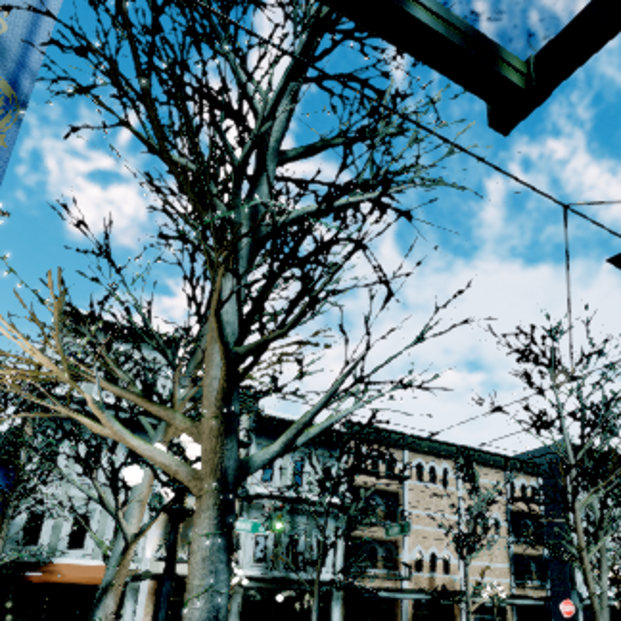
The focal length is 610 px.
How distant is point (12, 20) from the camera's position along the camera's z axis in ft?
18.2

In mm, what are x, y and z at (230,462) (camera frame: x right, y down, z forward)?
(-579, 1218, 4820)

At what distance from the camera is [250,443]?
96.6 feet

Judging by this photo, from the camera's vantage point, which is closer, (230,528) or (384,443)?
(230,528)

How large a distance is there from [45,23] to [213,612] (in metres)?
4.85

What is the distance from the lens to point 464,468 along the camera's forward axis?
3044 centimetres

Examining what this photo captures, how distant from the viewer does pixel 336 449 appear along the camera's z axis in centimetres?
3226

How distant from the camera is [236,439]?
16.2 feet

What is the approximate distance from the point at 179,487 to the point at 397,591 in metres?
26.5

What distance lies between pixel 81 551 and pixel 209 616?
24.0 m

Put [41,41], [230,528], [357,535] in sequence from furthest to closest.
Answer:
[357,535] > [41,41] > [230,528]

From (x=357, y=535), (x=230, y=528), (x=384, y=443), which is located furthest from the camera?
(x=384, y=443)

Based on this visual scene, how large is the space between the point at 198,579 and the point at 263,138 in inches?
156

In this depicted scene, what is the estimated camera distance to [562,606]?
47.3 ft

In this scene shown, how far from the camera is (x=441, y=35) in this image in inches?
86.5

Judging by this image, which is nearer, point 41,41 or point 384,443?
point 41,41

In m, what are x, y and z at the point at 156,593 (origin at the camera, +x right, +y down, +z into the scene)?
(-6.24, 11.98, 25.81)

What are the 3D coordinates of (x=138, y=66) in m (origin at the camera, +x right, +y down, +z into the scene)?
(-1.24, -1.81, 5.19)

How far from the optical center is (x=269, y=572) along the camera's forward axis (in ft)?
91.4

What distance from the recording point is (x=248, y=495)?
28592 millimetres

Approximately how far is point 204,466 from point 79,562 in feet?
77.1

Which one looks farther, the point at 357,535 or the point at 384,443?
the point at 384,443

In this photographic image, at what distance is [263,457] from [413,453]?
31.3m
